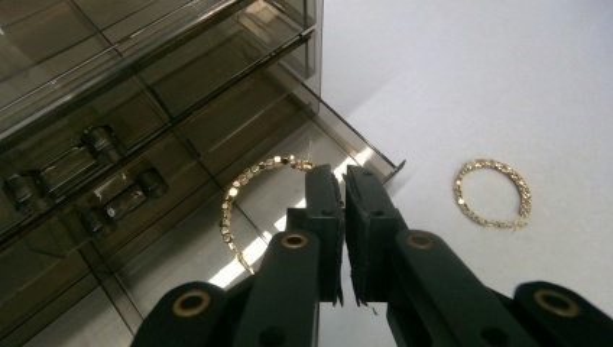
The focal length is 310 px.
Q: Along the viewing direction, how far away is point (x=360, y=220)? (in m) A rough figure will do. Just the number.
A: 0.08
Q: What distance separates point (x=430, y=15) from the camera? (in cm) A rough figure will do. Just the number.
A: 25
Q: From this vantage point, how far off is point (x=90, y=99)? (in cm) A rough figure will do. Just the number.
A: 9
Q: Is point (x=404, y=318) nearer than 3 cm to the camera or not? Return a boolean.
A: false
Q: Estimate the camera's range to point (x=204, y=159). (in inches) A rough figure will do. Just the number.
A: 6
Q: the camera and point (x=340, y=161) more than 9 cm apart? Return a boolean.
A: true
